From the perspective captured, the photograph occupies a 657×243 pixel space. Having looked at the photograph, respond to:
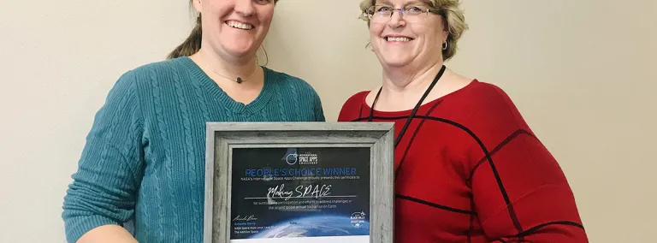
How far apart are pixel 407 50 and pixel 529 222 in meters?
0.49

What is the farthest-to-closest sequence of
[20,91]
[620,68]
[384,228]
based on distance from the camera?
1. [620,68]
2. [20,91]
3. [384,228]

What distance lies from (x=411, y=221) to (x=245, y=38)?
57 centimetres

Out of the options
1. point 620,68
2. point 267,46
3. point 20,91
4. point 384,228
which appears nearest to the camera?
point 384,228

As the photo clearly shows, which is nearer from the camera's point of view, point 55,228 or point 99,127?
point 99,127

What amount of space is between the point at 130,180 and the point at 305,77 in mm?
719

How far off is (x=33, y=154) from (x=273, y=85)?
664mm

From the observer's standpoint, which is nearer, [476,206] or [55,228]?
[476,206]

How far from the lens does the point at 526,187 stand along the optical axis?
1049 mm

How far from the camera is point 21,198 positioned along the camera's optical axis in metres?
1.34

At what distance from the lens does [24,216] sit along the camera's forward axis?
135cm

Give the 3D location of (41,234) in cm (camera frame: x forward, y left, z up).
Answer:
(137, 77, -30)

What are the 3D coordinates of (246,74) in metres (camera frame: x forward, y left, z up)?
(1.26, 0.20, 0.12)

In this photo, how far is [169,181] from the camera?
3.59 feet

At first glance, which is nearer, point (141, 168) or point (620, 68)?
point (141, 168)

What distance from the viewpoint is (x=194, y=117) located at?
1.12 m

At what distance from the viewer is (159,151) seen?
1.08m

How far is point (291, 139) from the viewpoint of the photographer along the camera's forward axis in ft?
3.19

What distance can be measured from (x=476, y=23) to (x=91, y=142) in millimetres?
1327

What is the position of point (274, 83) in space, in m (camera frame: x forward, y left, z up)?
(1.31, 0.14, 0.10)

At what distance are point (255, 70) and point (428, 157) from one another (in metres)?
0.49

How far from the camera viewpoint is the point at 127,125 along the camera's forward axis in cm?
106

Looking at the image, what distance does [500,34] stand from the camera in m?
1.83
